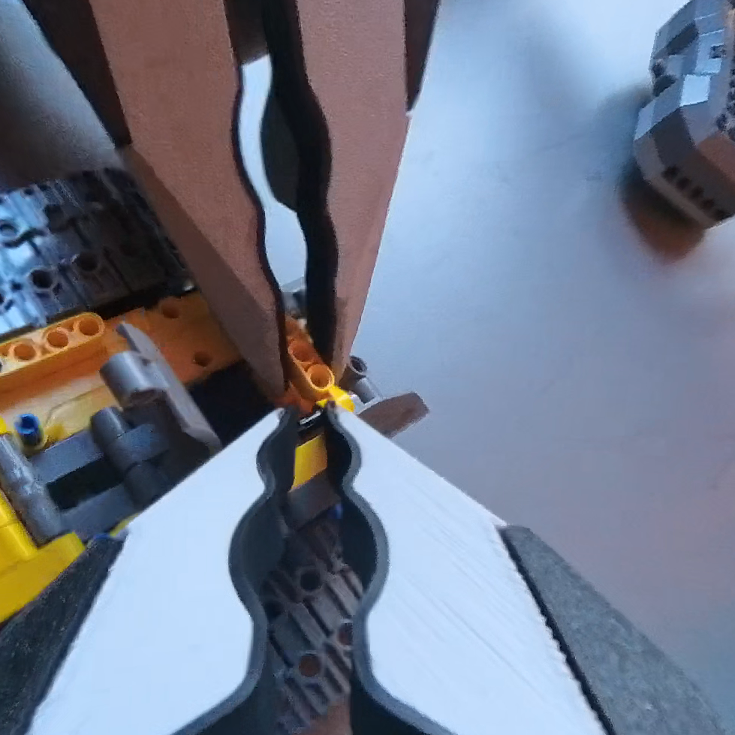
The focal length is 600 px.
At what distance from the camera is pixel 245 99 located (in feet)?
0.86

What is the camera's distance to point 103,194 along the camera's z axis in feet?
0.55

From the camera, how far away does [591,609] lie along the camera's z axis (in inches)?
3.18

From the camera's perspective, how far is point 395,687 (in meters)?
0.07

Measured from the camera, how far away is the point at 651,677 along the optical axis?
7.1cm

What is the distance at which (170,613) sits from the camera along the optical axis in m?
0.07

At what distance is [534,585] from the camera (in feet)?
0.28

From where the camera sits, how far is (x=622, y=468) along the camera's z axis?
247 millimetres
